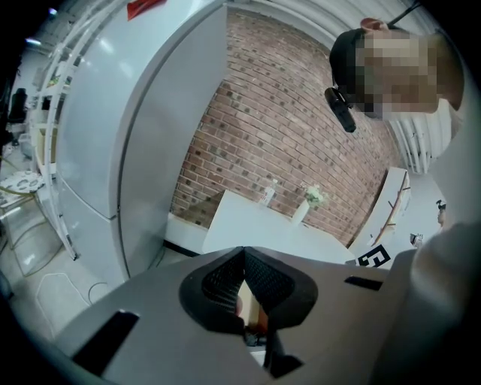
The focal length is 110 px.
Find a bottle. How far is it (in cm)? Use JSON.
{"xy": [269, 192], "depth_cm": 72.2}
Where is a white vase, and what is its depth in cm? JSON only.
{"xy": [303, 209], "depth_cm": 74.8}
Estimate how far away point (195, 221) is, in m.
0.881
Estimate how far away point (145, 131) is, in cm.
25.3
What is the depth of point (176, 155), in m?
0.552
